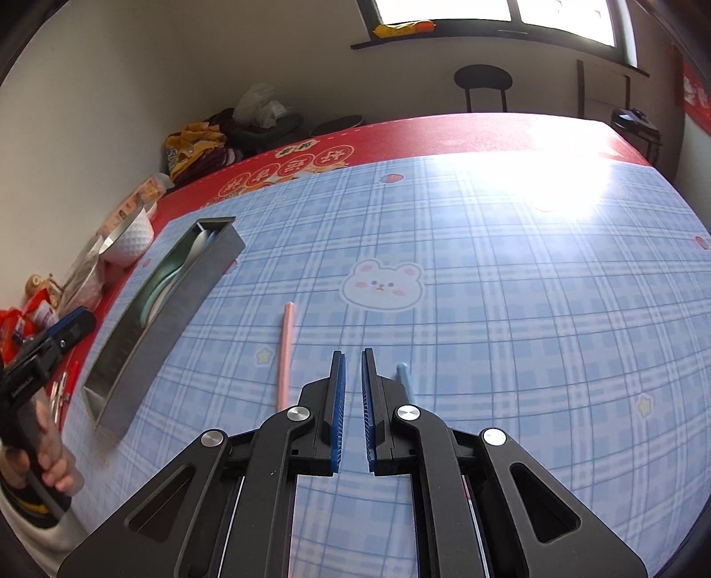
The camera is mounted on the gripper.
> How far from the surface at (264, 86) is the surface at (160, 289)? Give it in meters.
about 1.019 m
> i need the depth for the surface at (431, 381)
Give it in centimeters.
about 15.7 cm
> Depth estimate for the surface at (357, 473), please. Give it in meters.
about 0.134 m
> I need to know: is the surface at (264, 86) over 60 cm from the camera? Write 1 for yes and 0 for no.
1
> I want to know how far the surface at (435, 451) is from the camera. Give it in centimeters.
about 6.0 cm
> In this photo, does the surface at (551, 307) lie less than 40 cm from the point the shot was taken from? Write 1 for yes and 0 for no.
1
